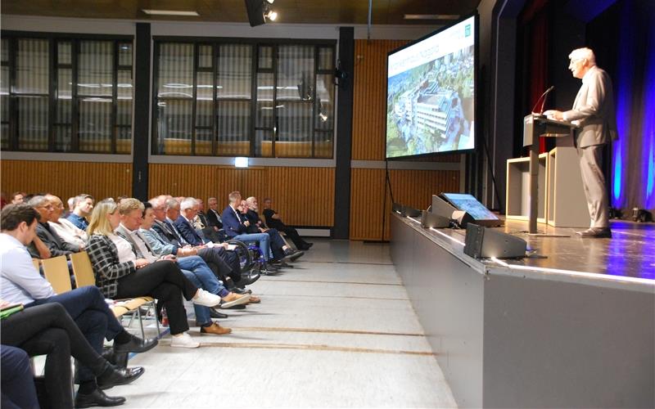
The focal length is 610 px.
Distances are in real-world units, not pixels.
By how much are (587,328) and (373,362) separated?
1.89 metres

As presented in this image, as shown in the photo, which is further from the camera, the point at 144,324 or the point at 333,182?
the point at 333,182

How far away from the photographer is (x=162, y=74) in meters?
13.3

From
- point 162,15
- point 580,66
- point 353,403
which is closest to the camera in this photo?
point 353,403

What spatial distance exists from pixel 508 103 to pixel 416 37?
180 inches

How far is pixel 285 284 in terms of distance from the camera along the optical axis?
706 centimetres

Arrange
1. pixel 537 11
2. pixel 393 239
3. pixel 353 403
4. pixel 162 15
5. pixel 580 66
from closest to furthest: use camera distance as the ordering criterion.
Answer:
pixel 353 403
pixel 580 66
pixel 537 11
pixel 393 239
pixel 162 15

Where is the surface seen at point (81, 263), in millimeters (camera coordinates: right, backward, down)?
(-1501, -3719, 362)

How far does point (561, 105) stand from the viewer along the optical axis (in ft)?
26.4

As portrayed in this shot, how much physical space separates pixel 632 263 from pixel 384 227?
1035 centimetres

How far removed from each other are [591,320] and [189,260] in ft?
11.2

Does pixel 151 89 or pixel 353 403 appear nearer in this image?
pixel 353 403

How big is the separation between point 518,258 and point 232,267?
3.82 metres

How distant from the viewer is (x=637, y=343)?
205 centimetres

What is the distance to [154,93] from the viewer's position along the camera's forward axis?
13156 millimetres

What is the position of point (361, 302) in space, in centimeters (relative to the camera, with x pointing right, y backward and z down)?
(33, -599, 96)

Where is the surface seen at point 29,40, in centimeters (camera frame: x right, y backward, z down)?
(-644, -1316, -354)

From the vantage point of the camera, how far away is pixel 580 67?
4285mm

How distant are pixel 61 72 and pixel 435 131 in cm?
858

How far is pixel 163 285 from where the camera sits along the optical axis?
4.10 metres

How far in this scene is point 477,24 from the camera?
8023mm

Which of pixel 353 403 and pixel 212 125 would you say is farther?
pixel 212 125

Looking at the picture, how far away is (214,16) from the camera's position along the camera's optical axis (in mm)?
12555
